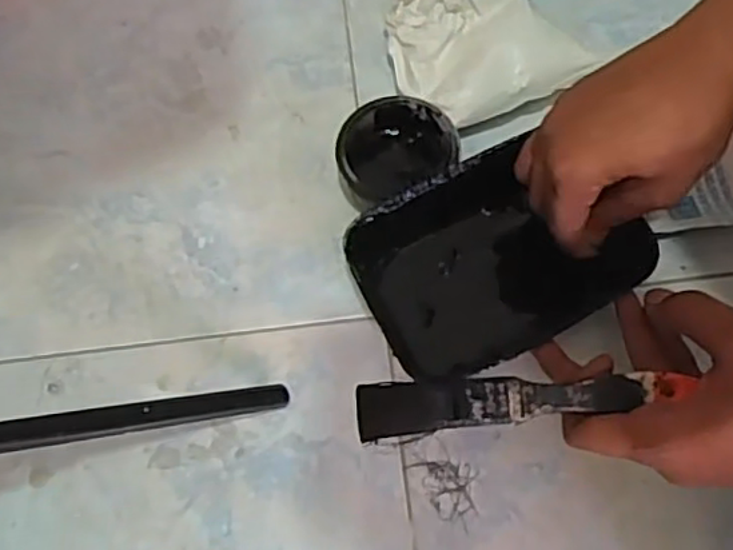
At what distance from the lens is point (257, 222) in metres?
0.544

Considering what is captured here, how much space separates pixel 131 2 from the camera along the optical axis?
61.0 cm

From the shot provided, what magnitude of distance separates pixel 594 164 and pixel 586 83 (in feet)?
0.197

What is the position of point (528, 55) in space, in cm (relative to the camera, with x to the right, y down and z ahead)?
(11.0, -14.9, 53.6)

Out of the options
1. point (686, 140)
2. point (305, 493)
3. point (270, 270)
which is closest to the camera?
point (686, 140)

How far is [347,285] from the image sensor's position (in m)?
0.524

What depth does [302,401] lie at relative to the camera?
1.639ft

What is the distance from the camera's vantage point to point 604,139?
0.389 m

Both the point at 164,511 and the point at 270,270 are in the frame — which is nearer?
the point at 164,511

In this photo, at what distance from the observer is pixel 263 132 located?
1.860 feet

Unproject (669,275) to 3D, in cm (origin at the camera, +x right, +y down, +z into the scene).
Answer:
(20.0, 0.0, 52.0)

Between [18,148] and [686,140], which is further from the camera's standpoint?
[18,148]

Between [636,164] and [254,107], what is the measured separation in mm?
290

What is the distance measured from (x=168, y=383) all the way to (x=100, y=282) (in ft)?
0.289

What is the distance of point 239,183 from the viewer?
21.82 inches

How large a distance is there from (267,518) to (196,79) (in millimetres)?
317

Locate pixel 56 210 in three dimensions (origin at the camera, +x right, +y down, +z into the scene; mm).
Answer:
(-218, -46, 554)

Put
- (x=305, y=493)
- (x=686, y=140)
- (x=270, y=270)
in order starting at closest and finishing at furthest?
(x=686, y=140), (x=305, y=493), (x=270, y=270)

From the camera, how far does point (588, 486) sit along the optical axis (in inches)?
18.75

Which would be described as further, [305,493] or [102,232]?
[102,232]

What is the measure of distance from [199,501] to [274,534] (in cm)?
5.1

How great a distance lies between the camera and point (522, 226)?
52.6 cm

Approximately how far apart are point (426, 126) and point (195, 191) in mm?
168
